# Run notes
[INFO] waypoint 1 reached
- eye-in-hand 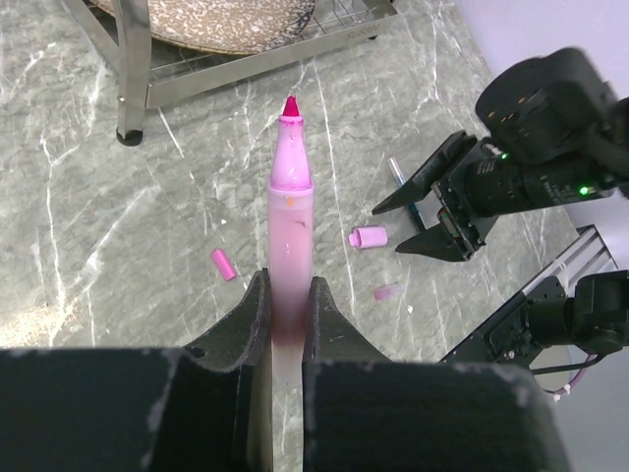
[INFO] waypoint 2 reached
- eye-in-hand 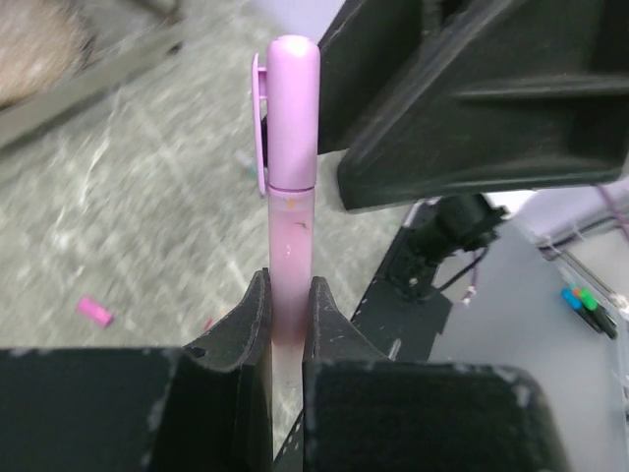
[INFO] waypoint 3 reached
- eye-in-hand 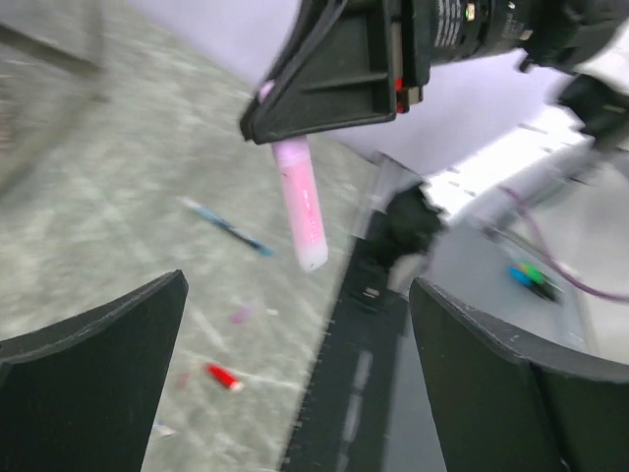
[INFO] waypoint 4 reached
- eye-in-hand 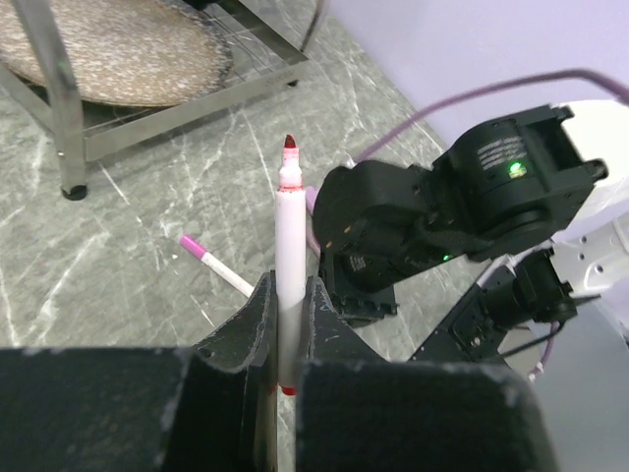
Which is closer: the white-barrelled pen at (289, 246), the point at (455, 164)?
The white-barrelled pen at (289, 246).

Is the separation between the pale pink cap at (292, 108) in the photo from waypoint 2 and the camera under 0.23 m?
Yes.

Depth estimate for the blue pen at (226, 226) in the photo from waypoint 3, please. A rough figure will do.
About 0.53 m.

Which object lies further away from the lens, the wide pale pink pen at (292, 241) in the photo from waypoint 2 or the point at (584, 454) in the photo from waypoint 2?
The point at (584, 454) in the photo from waypoint 2.

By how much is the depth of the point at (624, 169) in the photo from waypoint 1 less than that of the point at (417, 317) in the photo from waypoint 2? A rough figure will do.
0.27 m.

